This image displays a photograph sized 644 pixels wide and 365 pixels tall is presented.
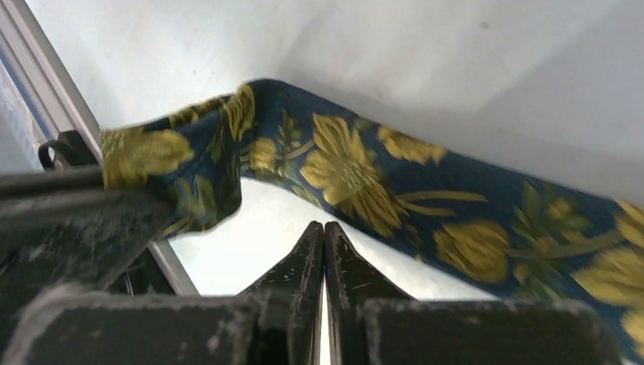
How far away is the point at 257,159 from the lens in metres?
0.152

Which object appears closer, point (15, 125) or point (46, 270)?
point (46, 270)

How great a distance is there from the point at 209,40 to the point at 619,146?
15.3cm

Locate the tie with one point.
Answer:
(372, 181)

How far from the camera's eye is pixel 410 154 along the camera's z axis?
0.118 meters

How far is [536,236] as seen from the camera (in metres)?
0.099

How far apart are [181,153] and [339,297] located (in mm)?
60

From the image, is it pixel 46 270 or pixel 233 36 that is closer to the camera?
pixel 46 270

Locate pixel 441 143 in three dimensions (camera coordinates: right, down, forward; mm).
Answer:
(37, -12, 121)

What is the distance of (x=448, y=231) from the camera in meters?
0.114

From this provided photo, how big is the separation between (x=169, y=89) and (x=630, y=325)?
20.2 cm

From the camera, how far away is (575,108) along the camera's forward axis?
0.097m

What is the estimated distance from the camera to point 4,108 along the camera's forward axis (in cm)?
36.5

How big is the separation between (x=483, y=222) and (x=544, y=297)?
0.024 meters

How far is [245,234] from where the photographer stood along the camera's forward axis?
0.647 ft

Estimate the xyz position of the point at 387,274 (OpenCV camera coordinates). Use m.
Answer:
(0.025, 0.035, 0.149)

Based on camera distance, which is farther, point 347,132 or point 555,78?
point 347,132

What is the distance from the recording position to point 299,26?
0.458 feet
